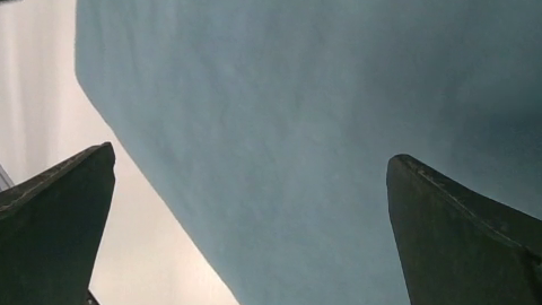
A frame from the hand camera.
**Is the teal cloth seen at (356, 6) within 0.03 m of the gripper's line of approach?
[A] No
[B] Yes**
[A] No

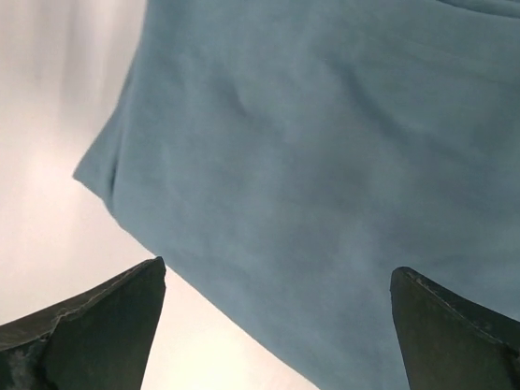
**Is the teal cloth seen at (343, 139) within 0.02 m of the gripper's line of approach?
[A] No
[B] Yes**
[A] No

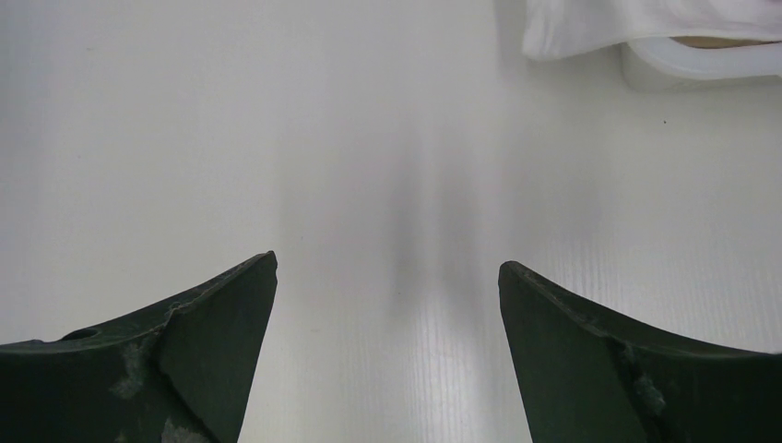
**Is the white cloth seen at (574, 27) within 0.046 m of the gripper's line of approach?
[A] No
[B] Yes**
[A] No

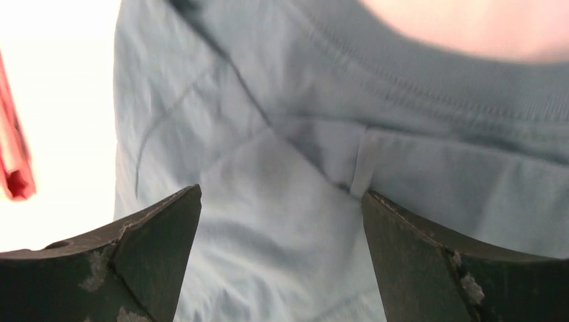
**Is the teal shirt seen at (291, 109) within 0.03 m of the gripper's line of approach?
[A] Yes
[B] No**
[A] Yes

